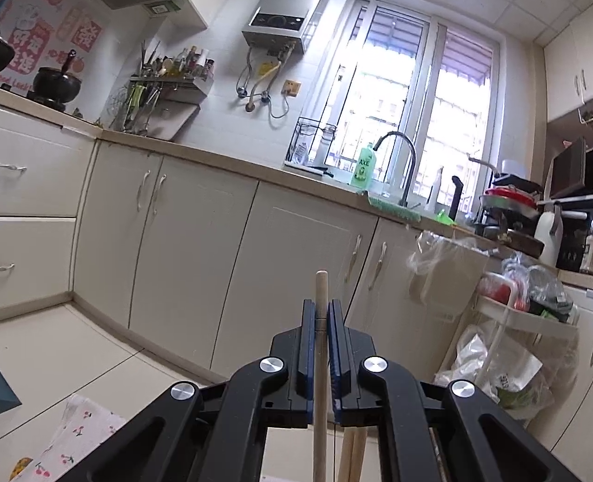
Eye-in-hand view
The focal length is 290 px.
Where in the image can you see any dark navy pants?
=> I can't spot any dark navy pants.
